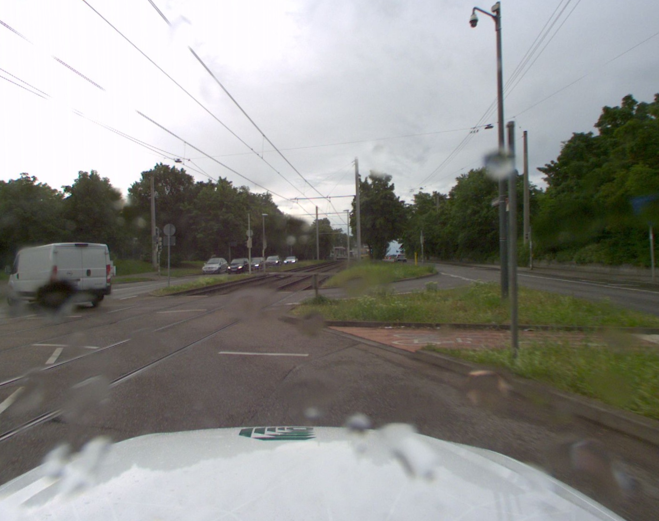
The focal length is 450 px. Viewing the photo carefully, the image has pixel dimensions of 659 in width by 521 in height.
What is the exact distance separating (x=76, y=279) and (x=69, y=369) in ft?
28.5

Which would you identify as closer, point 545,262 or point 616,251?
point 616,251

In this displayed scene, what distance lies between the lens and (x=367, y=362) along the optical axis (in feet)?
21.7

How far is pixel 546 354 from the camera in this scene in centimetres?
563

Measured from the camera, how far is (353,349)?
7403 mm

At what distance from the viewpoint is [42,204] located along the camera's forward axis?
3439 cm

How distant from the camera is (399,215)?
51887 mm

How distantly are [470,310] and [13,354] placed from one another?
29.8 ft

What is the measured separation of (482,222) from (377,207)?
14.8m

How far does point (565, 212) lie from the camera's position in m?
35.7

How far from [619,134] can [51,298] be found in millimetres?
28668

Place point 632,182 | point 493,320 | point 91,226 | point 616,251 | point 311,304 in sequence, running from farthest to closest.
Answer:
point 91,226
point 616,251
point 632,182
point 311,304
point 493,320

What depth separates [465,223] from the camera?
61297mm

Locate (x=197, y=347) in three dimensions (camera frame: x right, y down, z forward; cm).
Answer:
(-237, 151, 776)

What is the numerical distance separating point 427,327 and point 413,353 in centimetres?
266

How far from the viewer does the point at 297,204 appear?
45.9 m

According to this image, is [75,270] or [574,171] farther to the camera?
[574,171]

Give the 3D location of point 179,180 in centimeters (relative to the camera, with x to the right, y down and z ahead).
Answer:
(-1927, -997, 5511)

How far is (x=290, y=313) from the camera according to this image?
1100 cm

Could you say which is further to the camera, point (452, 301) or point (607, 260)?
point (607, 260)

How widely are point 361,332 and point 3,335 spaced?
7.77 metres

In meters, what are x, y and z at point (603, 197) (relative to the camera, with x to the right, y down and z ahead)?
(15.41, -3.56, 28.52)

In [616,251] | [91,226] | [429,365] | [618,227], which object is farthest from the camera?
[91,226]
